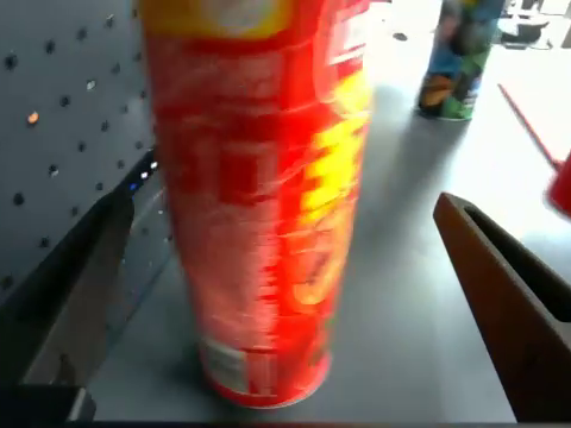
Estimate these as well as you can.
the spot at [198, 388] farther than the spot at [296, 309] by: 4.7 cm
depth separation the spot at [490, 30] to the spot at [513, 109]: 8.5 cm
the spot at [500, 300] depth: 9.8 cm
the spot at [169, 276] depth from viewpoint: 26.2 cm
real distance the spot at [296, 309] to the spot at [169, 276]: 14.0 cm
the spot at [306, 249] distance from viewpoint: 13.5 cm
measured distance the spot at [306, 249] to the spot at [198, 388]: 11.1 cm
